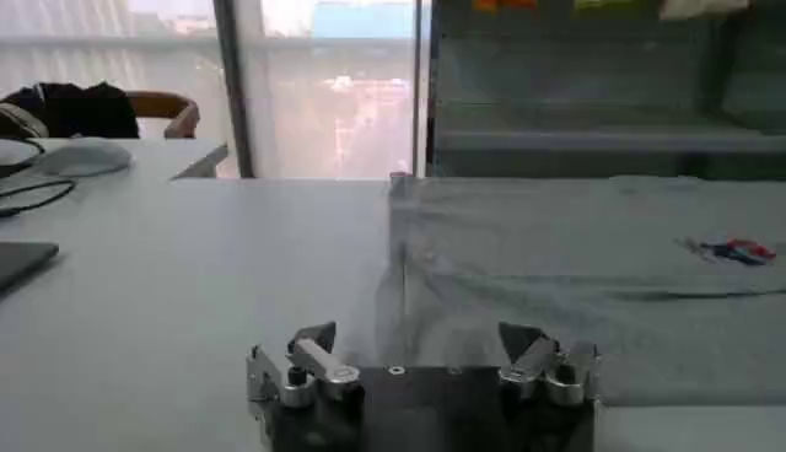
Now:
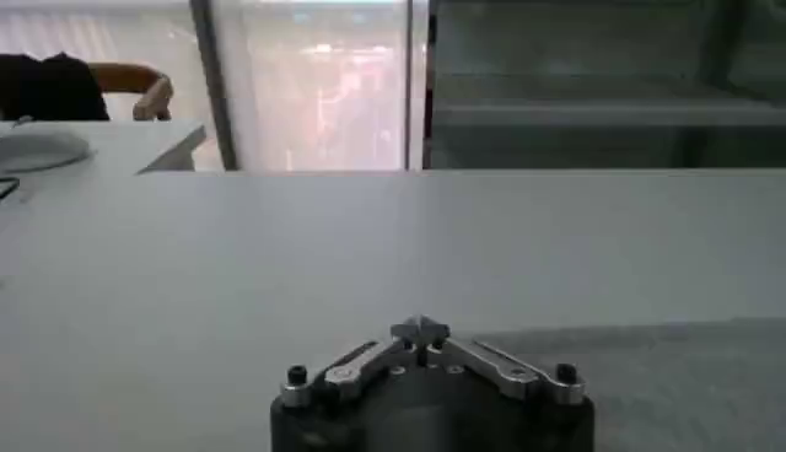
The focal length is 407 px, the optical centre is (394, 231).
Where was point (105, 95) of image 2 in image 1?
[138, 119]
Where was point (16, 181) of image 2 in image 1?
[72, 183]
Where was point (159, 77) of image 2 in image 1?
[187, 104]
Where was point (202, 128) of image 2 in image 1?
[225, 145]
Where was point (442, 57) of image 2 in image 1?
[445, 88]
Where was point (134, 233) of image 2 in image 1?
[168, 224]
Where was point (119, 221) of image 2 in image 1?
[156, 215]
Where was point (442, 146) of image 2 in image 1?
[445, 168]
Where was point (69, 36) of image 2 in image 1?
[104, 67]
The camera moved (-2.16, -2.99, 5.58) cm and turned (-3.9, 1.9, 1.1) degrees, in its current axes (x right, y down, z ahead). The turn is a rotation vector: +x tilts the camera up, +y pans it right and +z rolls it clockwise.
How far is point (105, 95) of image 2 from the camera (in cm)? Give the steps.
Match in image 1: (138, 119)
Lens distortion: small
Without the rotation = (138, 119) rotated by (3.9, -1.9, -1.1) degrees = (110, 91)
Disparity in x = 110 - 105 = 5 px, too small to triangulate
Depth ≈ 140.2 cm
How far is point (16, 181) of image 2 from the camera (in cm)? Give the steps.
Match in image 1: (72, 183)
Lens distortion: small
Without the rotation = (72, 183) rotated by (3.9, -1.9, -1.1) degrees = (45, 159)
Disparity in x = 45 - 16 = 29 px
Pixels from centre = 45 - 394 = -349 px
Depth = (focal length × move right - pixels from centre × move ahead) / disparity = (407 × (-2.16) - (-349) × 5.58) / 29 = (-879.12 - (-1947.42)) / 29 = 1068.3 / 29 = 36.8 cm
